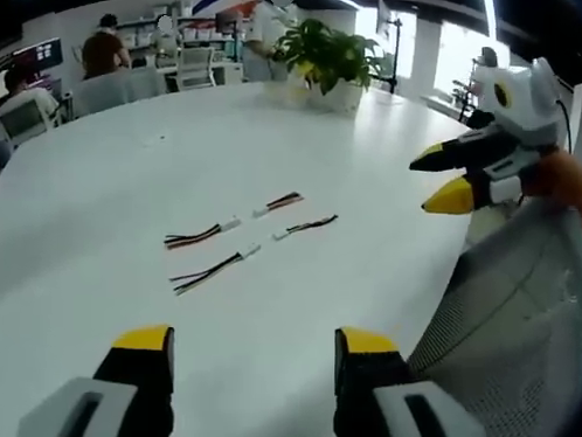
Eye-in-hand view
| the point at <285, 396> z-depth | 15 cm |
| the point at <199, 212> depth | 30 cm |
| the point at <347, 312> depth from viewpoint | 22 cm |
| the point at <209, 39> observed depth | 447 cm |
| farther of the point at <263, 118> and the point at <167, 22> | The point at <167, 22> |
